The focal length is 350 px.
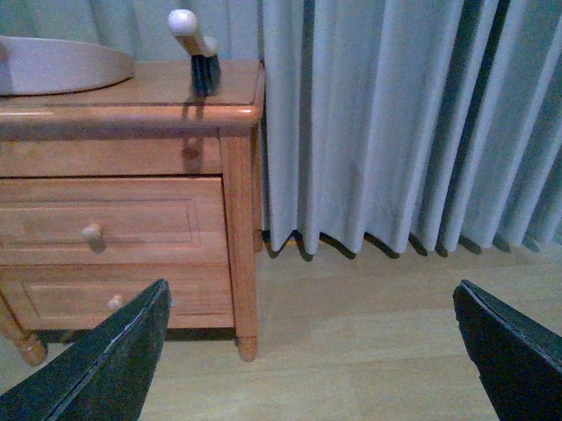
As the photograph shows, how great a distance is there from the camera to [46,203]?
48.0 cm

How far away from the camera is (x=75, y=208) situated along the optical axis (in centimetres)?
48.1

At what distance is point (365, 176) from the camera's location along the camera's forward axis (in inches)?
32.88

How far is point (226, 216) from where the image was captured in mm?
493

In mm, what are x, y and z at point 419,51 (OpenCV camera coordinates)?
(282, -334, 707)

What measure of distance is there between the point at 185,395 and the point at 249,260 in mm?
300

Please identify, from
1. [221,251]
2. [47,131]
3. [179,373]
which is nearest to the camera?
[47,131]

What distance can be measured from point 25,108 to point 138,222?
190 millimetres

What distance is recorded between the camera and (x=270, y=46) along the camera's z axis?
687 mm

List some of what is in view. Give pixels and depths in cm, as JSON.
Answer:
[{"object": "brush", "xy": [198, 53], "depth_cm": 46.8}]

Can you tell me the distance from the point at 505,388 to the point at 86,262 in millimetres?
567

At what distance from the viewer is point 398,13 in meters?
0.678

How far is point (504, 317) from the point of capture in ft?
0.266

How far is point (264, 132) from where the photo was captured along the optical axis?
826mm

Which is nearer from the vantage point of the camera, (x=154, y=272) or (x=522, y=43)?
(x=154, y=272)

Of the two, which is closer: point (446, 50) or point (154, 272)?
point (154, 272)

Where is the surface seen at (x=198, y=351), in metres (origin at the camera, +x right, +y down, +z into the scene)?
(-0.169, 0.280, 0.713)

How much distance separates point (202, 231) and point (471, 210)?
29.54 inches
